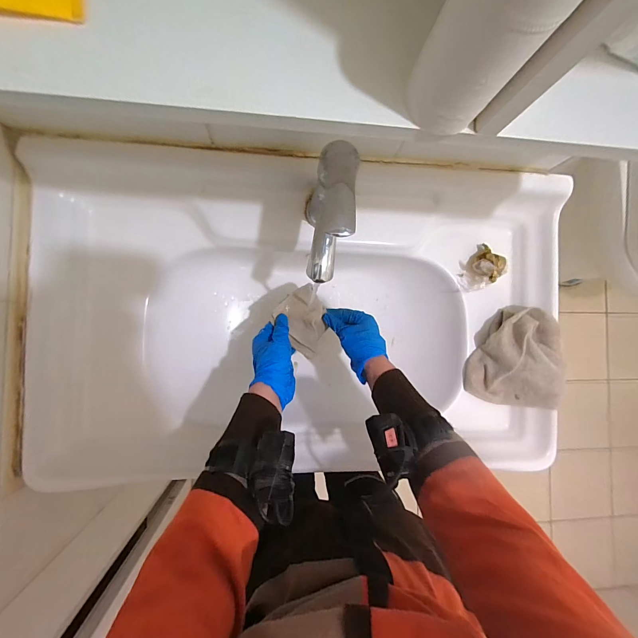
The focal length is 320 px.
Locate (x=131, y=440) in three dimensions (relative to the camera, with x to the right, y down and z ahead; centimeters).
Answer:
(-30.0, 19.4, 50.8)

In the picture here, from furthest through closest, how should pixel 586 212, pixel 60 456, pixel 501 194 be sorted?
pixel 586 212
pixel 501 194
pixel 60 456

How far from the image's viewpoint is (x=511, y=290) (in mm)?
568

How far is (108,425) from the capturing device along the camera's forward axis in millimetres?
490

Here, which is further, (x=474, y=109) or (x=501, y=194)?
(x=501, y=194)

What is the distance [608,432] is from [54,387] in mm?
2115

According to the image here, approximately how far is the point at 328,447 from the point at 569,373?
1.73 m

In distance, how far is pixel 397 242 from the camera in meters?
0.55

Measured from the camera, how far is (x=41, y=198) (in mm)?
450

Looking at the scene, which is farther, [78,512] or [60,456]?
[78,512]

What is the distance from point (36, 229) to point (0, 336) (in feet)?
0.51

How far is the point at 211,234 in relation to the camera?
516 mm

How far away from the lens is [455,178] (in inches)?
19.48

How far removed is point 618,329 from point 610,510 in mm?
859

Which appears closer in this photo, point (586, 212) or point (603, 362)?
point (586, 212)

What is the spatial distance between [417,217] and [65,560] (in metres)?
0.83

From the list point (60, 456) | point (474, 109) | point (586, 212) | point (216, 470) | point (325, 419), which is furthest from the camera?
point (586, 212)

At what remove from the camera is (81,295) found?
47.8 cm

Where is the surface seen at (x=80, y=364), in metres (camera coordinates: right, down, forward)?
(-0.354, 0.068, 0.472)

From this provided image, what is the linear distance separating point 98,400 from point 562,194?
2.620 ft

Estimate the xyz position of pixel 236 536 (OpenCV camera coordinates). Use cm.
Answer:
(-8.0, 20.9, 30.6)

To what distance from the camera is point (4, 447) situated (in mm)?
414

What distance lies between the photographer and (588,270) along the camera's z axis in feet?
4.17
